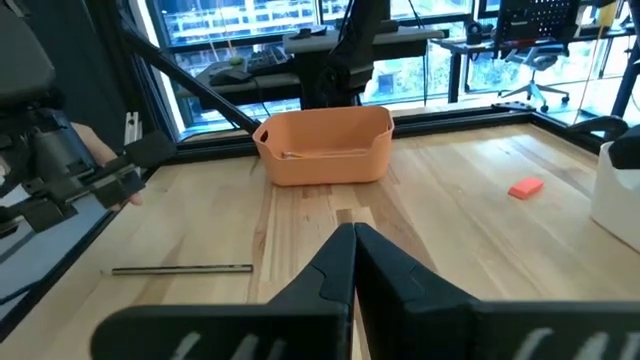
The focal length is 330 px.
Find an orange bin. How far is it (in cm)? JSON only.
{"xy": [323, 145], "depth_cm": 58.9}
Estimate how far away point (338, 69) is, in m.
0.550
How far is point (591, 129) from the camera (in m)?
0.521
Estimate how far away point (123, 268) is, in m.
0.356
